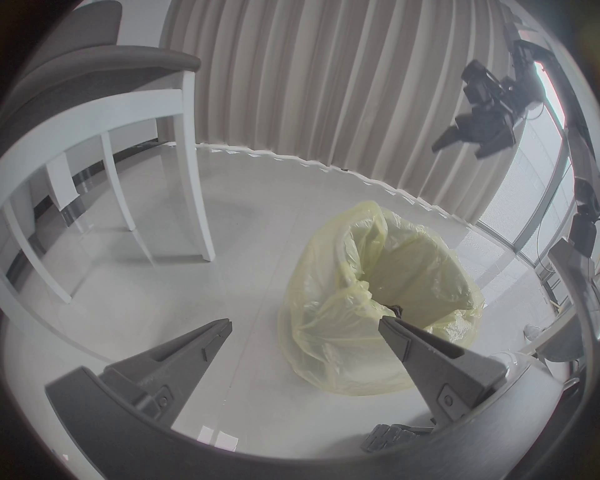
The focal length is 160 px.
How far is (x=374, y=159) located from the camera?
42.83 inches

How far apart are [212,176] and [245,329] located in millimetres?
825

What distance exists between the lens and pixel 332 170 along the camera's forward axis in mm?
1204

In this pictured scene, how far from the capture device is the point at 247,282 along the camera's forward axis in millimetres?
380

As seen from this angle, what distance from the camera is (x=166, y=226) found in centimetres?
45.5

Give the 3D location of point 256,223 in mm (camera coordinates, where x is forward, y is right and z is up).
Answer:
(551, -151, 56)

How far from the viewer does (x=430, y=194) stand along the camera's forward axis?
1078 millimetres

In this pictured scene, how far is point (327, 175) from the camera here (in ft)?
3.564

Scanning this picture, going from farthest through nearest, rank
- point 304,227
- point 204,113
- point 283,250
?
point 204,113
point 304,227
point 283,250

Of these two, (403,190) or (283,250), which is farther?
(403,190)

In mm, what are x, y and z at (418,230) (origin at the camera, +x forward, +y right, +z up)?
(241, 206, 16)

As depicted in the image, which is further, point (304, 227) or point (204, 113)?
point (204, 113)

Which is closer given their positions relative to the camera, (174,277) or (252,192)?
(174,277)

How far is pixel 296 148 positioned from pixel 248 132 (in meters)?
0.433

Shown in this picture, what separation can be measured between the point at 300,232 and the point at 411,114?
1174 mm

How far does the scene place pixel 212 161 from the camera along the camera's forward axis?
0.988 metres

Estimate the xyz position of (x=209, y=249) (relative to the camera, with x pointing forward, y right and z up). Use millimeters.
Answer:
(381, -230, -25)

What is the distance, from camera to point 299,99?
94.5 centimetres

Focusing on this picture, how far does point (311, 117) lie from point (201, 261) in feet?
3.833

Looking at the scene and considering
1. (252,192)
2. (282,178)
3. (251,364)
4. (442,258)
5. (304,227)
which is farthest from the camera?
(282,178)

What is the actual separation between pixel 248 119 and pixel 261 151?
0.287 meters

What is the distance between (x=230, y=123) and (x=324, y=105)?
2.512ft

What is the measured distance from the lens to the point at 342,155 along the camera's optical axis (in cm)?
116.2
